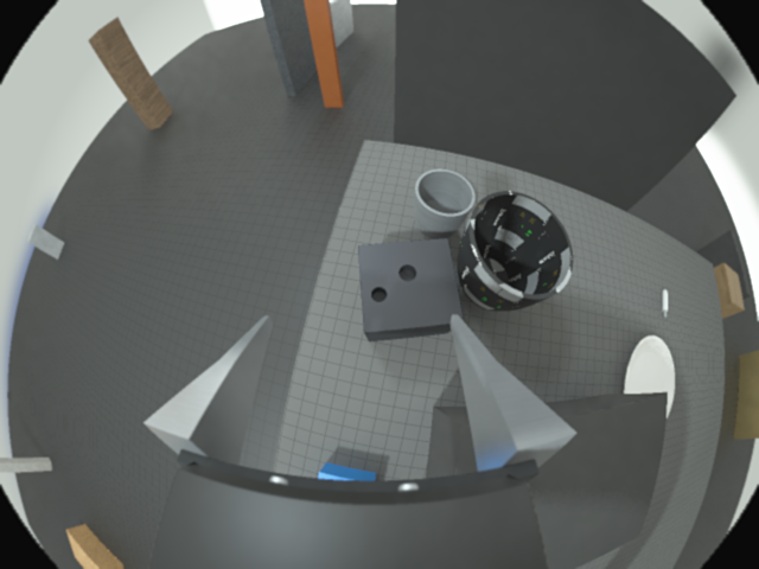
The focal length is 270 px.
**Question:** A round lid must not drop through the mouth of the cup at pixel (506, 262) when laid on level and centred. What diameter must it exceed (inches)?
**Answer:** 3.4 inches

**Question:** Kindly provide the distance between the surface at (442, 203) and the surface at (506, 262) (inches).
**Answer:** 3.9 inches

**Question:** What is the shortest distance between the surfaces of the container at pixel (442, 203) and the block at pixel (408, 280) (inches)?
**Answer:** 1.0 inches

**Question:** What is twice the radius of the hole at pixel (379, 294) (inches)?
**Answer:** 0.5 inches

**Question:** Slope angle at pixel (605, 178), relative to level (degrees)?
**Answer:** 90°

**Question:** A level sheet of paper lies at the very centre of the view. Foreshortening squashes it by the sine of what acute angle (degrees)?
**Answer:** 71°

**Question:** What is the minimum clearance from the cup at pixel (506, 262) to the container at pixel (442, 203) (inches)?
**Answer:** 0.5 inches

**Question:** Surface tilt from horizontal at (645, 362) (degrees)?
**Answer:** 0°

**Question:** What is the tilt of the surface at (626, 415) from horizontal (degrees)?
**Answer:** 0°

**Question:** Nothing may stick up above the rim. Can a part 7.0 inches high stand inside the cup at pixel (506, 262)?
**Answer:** no

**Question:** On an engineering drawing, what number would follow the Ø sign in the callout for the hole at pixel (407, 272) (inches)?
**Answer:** 0.6 inches

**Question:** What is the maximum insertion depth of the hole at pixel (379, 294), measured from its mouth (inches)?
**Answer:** 0.5 inches

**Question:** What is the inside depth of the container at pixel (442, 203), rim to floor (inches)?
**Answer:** 1.8 inches

